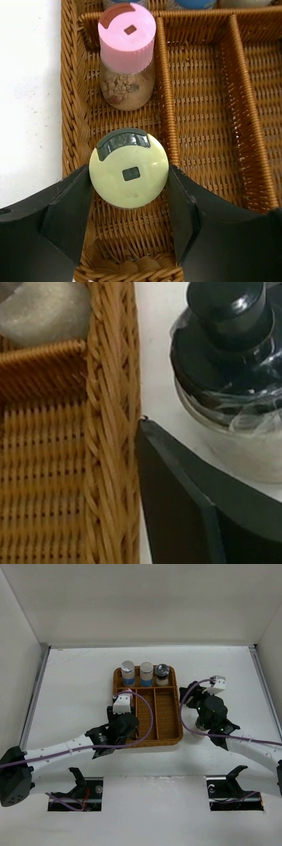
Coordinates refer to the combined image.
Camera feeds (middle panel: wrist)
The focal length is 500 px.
Along the viewing direction, how far away is the spot at pixel column 235, row 342, in cm?
17.4
Does the spot at pixel column 192, row 510 appear deeper in the image than the spot at pixel column 235, row 291?
Nope.
Quick one: depth of the spot at pixel column 26, row 330, in cm?
29.8
How far from the camera would you say the spot at pixel column 216, row 405 is, in cm?
19.2
Check whether the distance from the camera to the spot at pixel column 143, row 329 exceeds 10 cm.
Yep.
What's the camera depth reading for the spot at pixel column 258, row 388, in cm?
18.4
